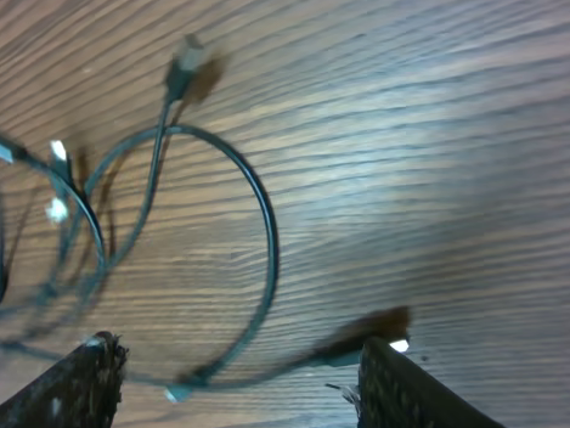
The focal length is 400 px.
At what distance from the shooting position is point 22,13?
0.244 m

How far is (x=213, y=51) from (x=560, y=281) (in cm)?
19.4

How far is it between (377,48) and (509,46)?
2.09 inches

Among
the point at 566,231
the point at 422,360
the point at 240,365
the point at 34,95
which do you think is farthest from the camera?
the point at 34,95

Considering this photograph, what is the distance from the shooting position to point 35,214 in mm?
254

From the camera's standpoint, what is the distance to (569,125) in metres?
0.169

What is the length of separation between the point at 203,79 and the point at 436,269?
152 millimetres

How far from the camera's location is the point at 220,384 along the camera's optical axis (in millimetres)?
224

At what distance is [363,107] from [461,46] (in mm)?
46

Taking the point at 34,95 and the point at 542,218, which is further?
the point at 34,95

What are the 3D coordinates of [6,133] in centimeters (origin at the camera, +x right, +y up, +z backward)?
(-19.4, 5.7, -25.6)

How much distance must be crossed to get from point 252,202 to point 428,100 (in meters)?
0.097

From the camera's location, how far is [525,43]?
170 mm

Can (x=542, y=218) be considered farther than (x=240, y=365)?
No

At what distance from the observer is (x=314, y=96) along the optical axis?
196mm

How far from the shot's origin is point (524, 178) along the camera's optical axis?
0.572 feet

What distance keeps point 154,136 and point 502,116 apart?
0.174m

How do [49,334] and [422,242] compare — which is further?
[49,334]

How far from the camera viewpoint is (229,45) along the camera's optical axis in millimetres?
205

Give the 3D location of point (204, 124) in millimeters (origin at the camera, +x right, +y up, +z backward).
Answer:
(-44, 49, -213)

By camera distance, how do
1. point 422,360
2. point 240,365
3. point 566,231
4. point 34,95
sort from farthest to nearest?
point 34,95 > point 240,365 > point 422,360 > point 566,231

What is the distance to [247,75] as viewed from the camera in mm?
204

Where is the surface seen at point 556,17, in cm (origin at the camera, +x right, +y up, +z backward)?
(10.7, 7.8, -16.6)
